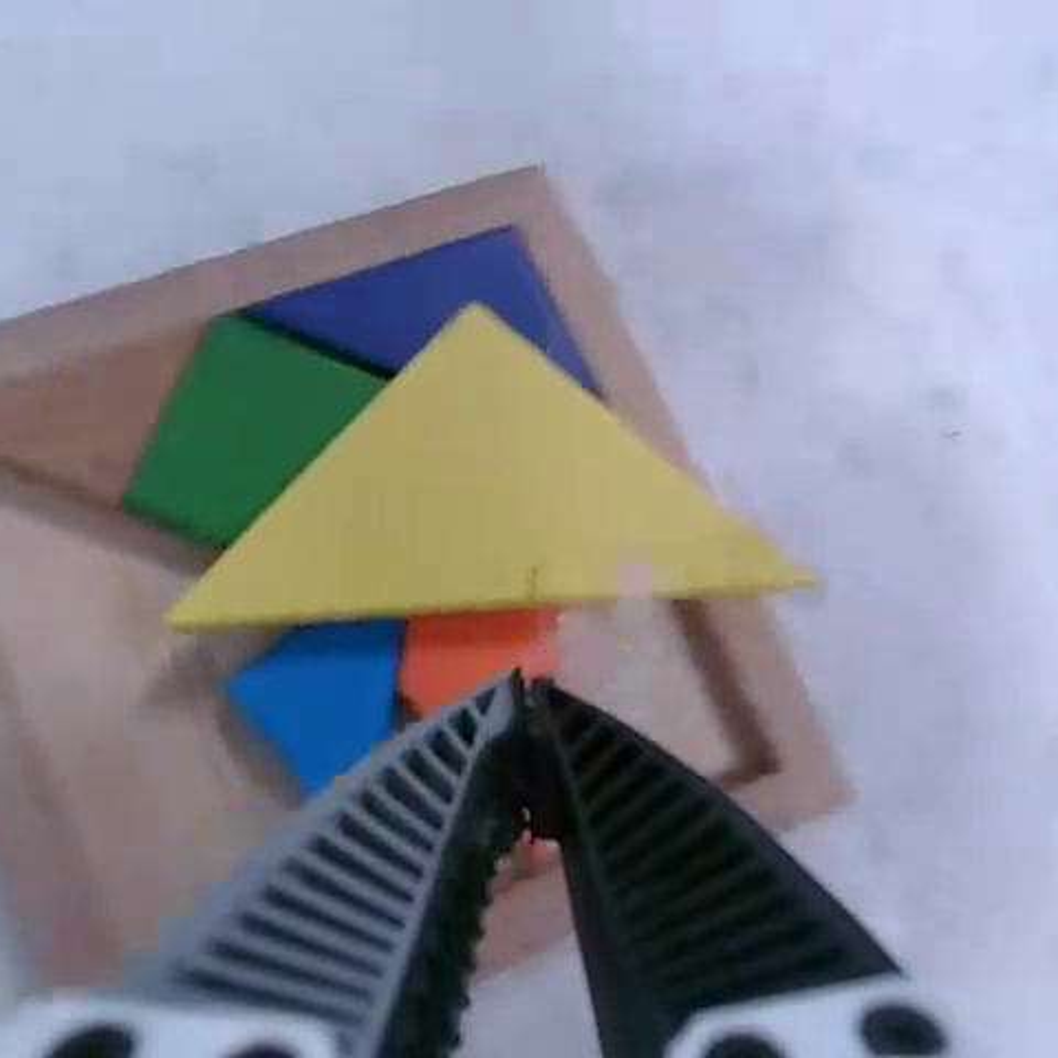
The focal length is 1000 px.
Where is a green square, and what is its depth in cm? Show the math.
Pixel: (261, 402)
Opposite edges: (205, 541), (300, 342)
Size in pixels = √((300 − 205)² + (541 − 342)²) = 221 px
Physical size ≈ 3.2 cm
Distance = focal length × physical size ÷ size in pixels = 1000 × 3.2 ÷ 221 = 14.5 cm
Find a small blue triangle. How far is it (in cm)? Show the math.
Pixel: (314, 695)
Opposite edges: (265, 741), (402, 638)
Size in pixels = √((402 − 265)² + (741 − 638)²) = 171 px
Physical size ≈ 2.4 cm
Distance = focal length × physical size ÷ size in pixels = 1000 × 2.4 ÷ 171 = 14.0 cm
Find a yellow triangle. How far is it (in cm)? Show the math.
Pixel: (486, 486)
Opposite edges: (470, 307), (490, 606)
Size in pixels = √((490 − 470)² + (606 − 307)²) = 300 px
Physical size ≈ 4.4 cm
Distance = focal length × physical size ÷ size in pixels = 1000 × 4.4 ÷ 300 = 14.7 cm
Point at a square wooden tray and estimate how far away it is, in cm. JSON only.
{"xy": [109, 783], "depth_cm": 14.0}
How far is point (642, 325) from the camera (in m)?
0.16
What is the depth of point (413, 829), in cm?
9.5
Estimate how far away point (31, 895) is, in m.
0.13
